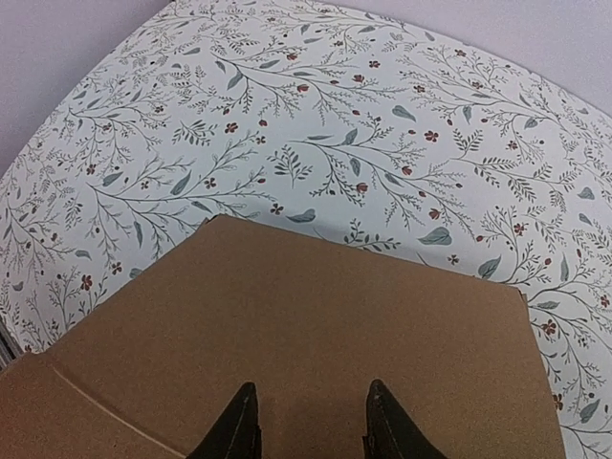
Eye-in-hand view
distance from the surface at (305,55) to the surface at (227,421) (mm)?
459
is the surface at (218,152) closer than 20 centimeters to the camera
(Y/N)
N
